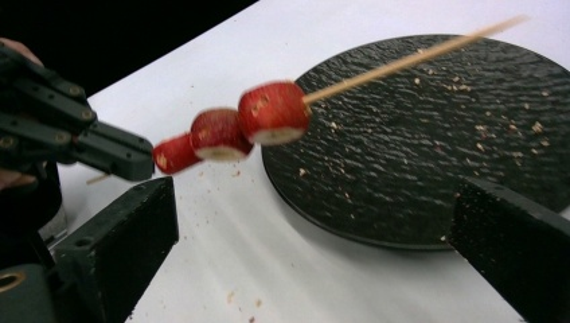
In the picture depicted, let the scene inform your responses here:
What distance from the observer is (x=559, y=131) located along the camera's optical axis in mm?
165

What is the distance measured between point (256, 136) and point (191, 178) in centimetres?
15.5

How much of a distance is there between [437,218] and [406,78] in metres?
0.14

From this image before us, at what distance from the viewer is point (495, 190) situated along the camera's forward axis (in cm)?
7.6

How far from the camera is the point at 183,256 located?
0.21 meters

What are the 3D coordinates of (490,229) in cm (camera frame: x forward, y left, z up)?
(7.5, -5.3, -1.8)

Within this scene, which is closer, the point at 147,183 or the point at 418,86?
the point at 147,183

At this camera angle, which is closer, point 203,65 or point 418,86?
point 418,86

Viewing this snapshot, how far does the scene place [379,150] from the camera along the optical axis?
207 mm

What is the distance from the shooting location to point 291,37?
391mm

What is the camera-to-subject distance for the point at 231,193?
9.20 inches

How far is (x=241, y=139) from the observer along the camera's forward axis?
132mm

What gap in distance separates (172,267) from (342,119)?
16.9cm

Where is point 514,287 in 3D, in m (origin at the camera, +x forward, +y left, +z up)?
(0.070, -0.055, -0.030)

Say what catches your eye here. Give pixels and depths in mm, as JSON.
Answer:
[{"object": "fruit", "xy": [273, 113], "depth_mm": 118}]

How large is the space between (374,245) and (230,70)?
30.1 cm

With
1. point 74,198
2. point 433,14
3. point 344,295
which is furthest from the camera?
point 433,14

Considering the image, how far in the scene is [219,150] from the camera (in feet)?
0.44
